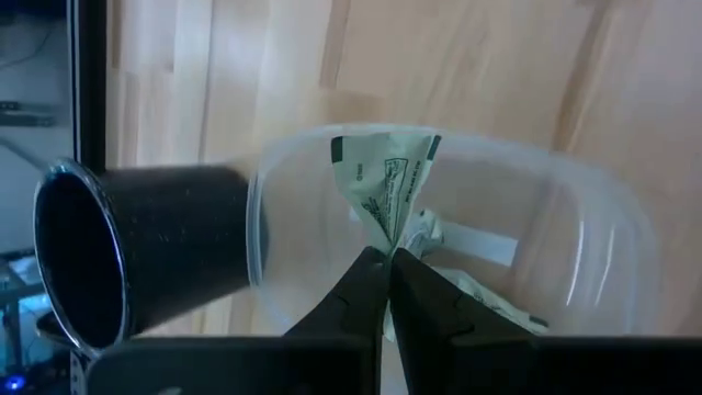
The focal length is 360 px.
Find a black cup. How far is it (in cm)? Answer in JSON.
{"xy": [139, 228], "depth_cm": 15.7}
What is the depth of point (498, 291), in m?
0.154
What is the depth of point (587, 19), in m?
0.125
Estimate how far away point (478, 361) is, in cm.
4.7
